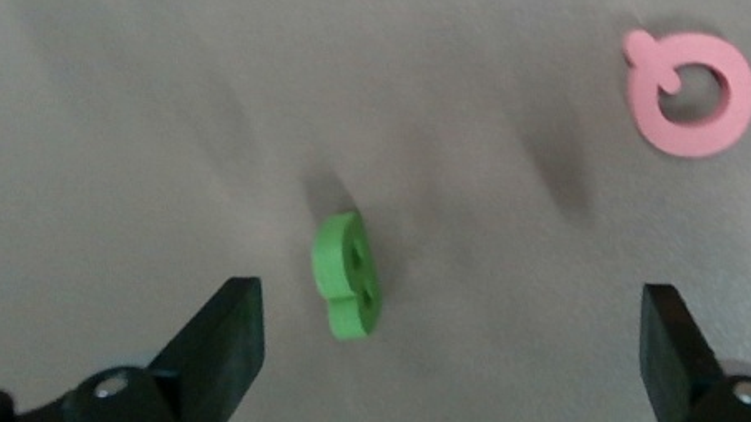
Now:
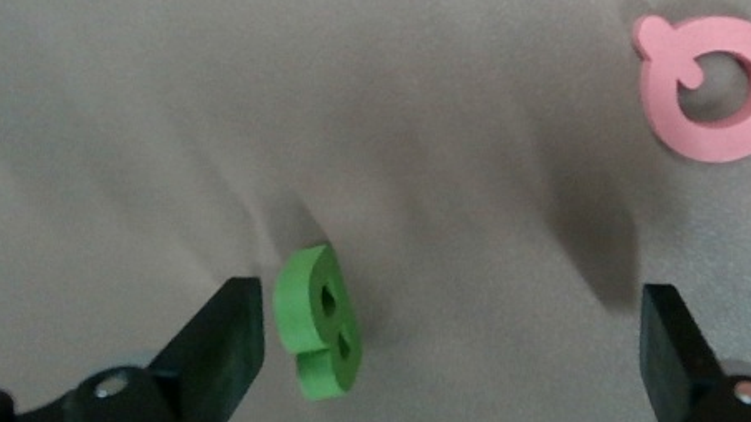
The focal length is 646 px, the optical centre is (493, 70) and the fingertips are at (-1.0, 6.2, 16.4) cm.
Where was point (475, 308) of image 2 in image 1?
[480, 273]
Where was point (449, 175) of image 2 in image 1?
[462, 157]
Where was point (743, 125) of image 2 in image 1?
[713, 126]
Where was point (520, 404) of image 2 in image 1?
[514, 358]
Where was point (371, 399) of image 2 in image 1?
[388, 345]
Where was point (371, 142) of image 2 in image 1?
[397, 126]
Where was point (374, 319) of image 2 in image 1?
[394, 275]
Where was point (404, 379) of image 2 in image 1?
[418, 329]
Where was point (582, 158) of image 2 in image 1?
[576, 149]
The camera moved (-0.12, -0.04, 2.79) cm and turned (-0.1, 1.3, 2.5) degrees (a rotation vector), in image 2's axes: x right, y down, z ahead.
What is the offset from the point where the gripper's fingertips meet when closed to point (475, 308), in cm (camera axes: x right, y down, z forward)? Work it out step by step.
Same point in image 1: (480, 273)
Lens distortion: small
Corrected for the turn = (480, 273) rotated by (0.1, -1.3, -2.5) degrees = (474, 273)
Shift in y = 273 - 308 = -35 px
Pixels from centre = 273 - 70 = 203 px
Depth = (focal length × move down - pixels from centre × move ahead) / shift = (646 × (-0.04) - 203 × 2.79) / (-35) = (-25.84 - 566.37) / (-35) = -592.21 / (-35) = 16.9 cm
Right of the camera = (x - centre x) × depth / focal length = (475 - 493) × 16.9 / 646 = -0.5 cm
Down from the camera = (y - centre y) × depth / focal length = (308 - 70) × 16.9 / 646 = 6.2 cm
Offset = (right, down, depth) - fingertips = (-0.5, 6.2, 16.9) - (-1.0, 6.2, 16.4) = (0.5, 0.0, 0.5) cm
Would closing now pinch that exact spot? yes
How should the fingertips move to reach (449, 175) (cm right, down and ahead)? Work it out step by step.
Same point in image 1: (462, 157)
Lens distortion: small
Corrected for the turn = (462, 157) rotated by (0.1, -1.3, -2.5) degrees = (451, 158)
Shift in y = 158 - 175 = -17 px
Pixels from centre = 158 - 70 = 88 px
Depth = (focal length × move down - pixels from centre × move ahead) / shift = (646 × (-0.04) - 88 × 2.79) / (-17) = (-25.84 - 245.52) / (-17) = -271.36 / (-17) = 16.0 cm
Right of the camera = (x - centre x) × depth / focal length = (449 - 493) × 16.0 / 646 = -1.1 cm
Down from the camera = (y - centre y) × depth / focal length = (175 - 70) × 16.0 / 646 = 2.6 cm
Offset = (right, down, depth) - fingertips = (-1.1, 2.6, 16.0) - (-1.0, 6.2, 16.4) = (-0.1, -3.6, -0.4) cm
Would closing now pinch that exact spot? no
